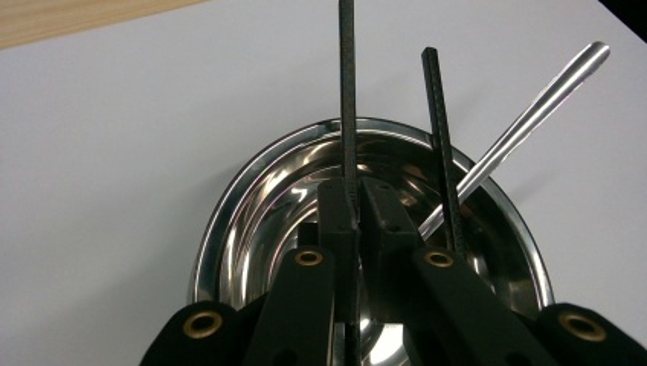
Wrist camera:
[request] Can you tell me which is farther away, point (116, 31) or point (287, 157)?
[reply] point (116, 31)
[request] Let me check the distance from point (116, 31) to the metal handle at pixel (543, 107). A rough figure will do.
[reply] about 9 in
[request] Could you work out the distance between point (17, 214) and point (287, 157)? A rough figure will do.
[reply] about 5 in
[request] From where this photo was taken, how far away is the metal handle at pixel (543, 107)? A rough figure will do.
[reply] about 6 in
